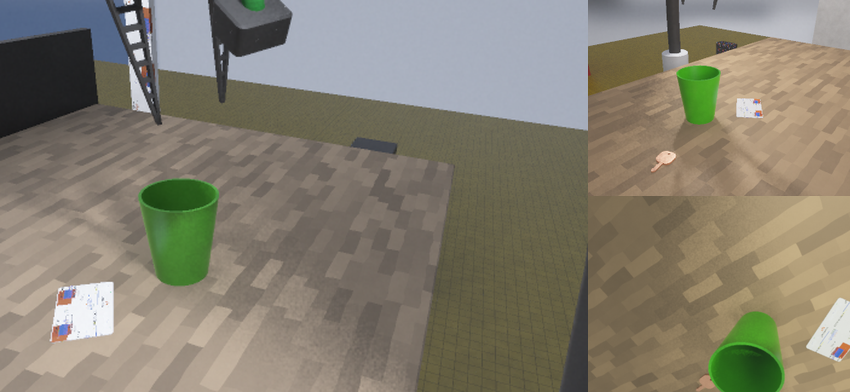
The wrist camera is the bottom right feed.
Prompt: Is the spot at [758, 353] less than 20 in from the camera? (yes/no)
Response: Yes.

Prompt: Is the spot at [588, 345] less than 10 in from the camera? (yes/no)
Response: No.

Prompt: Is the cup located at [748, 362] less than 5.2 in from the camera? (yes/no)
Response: No.

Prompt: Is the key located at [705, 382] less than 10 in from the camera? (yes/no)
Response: No.

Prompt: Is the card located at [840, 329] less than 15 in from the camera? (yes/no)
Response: Yes.

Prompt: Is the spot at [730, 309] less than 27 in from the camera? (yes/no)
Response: Yes.

